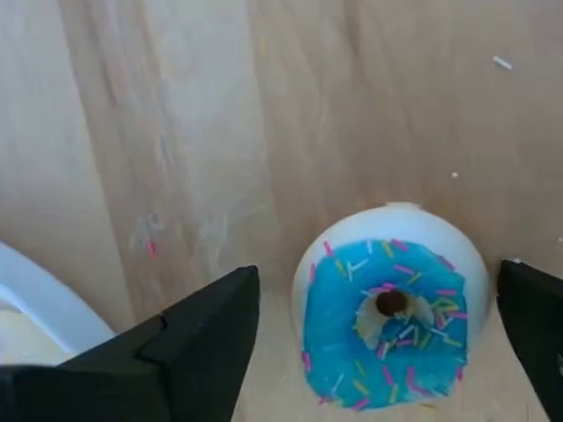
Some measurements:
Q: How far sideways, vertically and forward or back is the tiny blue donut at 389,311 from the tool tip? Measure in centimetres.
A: Right: 0.2 cm; down: 0.0 cm; back: 1.7 cm
